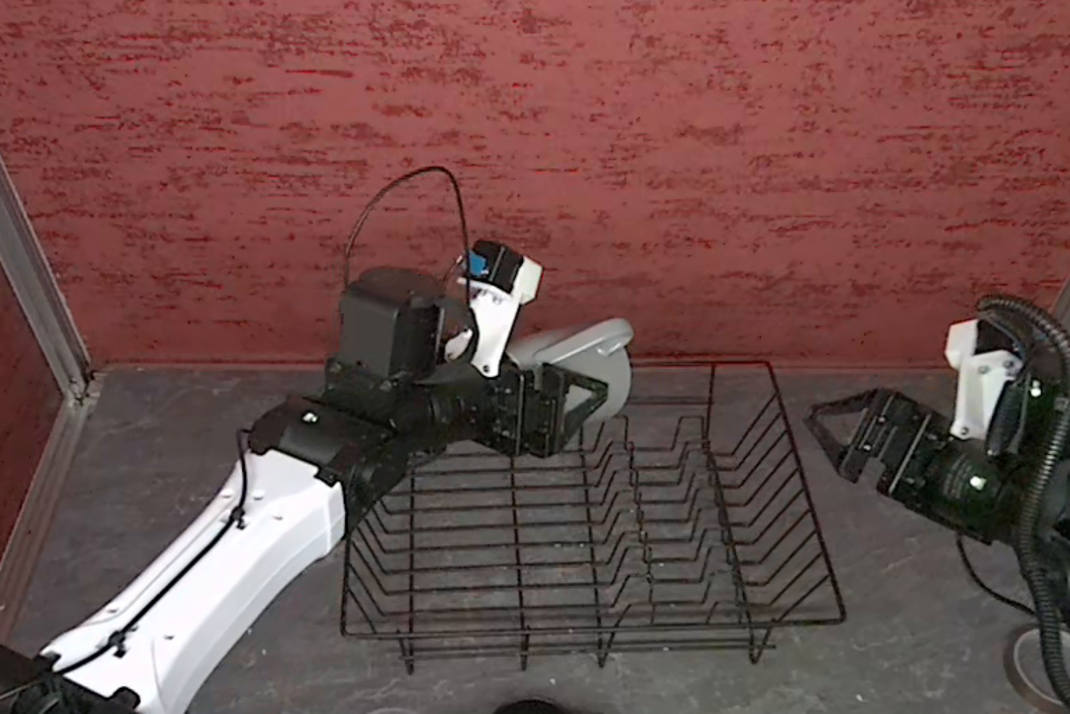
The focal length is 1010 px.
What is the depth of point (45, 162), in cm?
104.8
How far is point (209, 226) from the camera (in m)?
1.112
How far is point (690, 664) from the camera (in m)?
0.993
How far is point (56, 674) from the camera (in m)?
0.475
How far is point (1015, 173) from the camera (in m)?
1.063
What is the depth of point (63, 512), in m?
1.118
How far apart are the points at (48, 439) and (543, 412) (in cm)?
78.0
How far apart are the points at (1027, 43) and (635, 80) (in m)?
0.372
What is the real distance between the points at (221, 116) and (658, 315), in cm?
53.7
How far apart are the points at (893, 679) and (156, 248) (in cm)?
91.0
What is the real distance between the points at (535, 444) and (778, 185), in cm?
51.2
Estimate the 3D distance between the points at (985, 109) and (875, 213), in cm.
14.6
